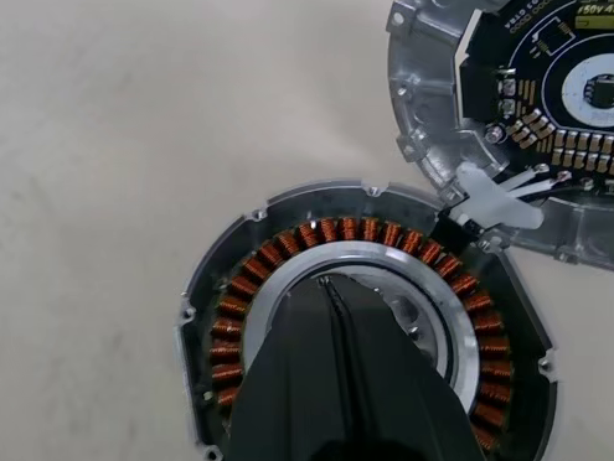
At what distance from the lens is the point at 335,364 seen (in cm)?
6.6

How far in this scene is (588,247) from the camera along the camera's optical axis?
0.123m

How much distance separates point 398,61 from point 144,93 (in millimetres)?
108

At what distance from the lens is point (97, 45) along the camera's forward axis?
19.6 centimetres

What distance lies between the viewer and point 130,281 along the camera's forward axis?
0.492 feet

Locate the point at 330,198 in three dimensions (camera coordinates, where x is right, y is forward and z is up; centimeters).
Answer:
(0.7, 14.2, 0.9)

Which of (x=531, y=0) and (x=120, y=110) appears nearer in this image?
(x=531, y=0)

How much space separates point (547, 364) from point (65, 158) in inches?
6.41

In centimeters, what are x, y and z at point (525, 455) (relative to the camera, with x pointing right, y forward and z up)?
(4.8, 11.2, -5.0)

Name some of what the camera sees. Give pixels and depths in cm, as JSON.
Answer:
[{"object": "motor housing", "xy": [246, 312], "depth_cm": 12.5}, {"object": "lid", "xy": [433, 87], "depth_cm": 12.0}]

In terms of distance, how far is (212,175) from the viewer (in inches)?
6.72

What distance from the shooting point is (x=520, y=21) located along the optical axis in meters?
0.106

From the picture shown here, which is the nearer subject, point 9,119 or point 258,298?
point 258,298

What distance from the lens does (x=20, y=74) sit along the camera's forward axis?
185mm

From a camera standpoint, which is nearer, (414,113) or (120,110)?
(414,113)

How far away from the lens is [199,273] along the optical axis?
0.124 meters

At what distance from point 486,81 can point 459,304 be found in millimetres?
56

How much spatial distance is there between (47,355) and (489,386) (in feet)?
0.399
